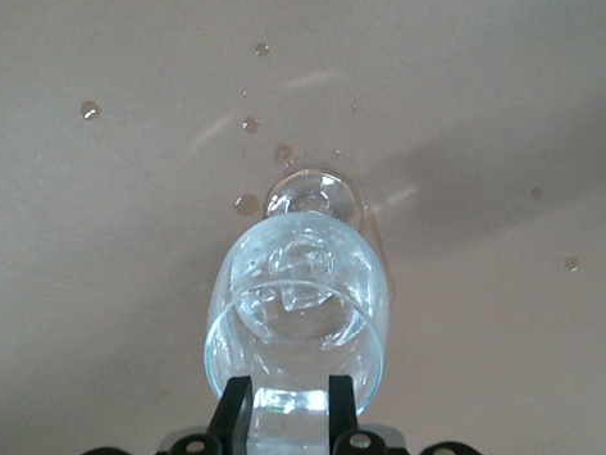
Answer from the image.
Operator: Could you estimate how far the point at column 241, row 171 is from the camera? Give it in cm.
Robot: About 35.5cm from the camera.
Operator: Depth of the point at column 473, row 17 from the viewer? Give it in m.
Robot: 0.317m from the camera.
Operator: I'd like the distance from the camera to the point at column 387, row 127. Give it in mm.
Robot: Roughly 340mm.
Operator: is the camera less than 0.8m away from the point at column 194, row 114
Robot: yep
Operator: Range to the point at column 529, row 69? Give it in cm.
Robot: 32.3cm.
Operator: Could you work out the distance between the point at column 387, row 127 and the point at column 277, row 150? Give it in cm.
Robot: Close to 7.8cm.
